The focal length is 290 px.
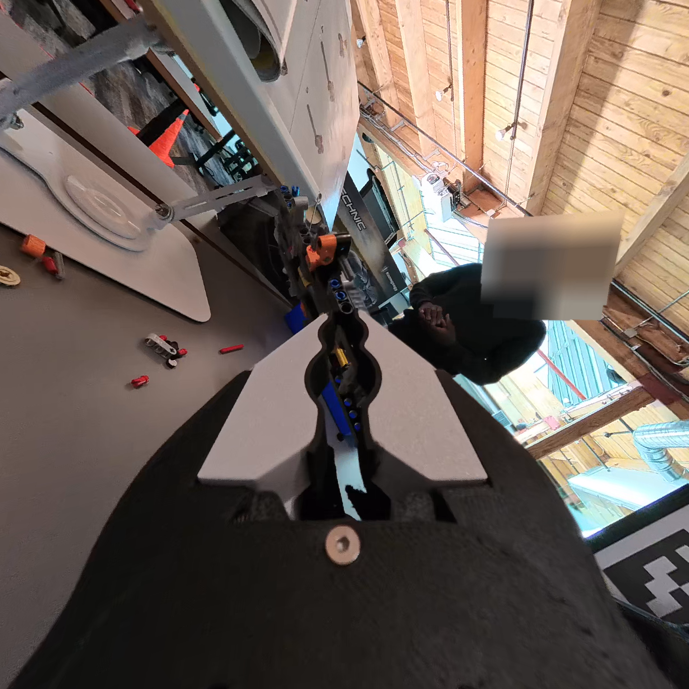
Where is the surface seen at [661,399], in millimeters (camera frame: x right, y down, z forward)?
(3427, 591, 3121)

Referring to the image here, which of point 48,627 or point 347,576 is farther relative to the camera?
point 48,627

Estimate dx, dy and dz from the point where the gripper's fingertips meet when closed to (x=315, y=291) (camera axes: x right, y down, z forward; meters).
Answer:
(-0.016, -0.014, 0.006)

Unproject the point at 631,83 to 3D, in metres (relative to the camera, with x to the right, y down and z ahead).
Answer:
(2.213, -2.013, 2.232)

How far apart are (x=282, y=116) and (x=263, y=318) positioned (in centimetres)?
29.2

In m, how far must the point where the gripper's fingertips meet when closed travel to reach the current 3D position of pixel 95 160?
0.364

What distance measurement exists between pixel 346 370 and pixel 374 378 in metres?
0.050

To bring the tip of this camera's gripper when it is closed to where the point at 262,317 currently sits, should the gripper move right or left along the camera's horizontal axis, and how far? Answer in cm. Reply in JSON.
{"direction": "left", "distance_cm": 13.5}

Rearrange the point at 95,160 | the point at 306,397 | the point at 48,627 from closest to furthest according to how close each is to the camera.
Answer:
the point at 306,397 → the point at 48,627 → the point at 95,160

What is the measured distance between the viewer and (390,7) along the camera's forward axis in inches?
161.86

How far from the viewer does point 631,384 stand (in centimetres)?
341.3

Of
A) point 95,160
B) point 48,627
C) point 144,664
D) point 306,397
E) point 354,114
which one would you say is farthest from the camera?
point 354,114

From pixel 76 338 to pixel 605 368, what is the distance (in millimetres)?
5275

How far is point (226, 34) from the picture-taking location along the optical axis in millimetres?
162

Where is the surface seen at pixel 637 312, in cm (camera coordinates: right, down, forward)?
(351.4, -38.5, 346.7)

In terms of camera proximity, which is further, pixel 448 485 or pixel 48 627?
pixel 48 627

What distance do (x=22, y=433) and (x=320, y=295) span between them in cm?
15.0

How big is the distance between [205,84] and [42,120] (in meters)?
0.218

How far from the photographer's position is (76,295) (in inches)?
7.72

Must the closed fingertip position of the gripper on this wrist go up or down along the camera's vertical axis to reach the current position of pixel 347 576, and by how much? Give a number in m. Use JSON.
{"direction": "down", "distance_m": 0.052}

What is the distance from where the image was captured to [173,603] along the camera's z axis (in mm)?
43

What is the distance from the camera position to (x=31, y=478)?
0.408ft

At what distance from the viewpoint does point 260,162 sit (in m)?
0.256

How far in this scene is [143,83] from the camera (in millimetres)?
3653

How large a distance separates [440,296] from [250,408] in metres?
1.046

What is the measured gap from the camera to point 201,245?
42.8cm

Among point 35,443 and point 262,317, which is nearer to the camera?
point 35,443
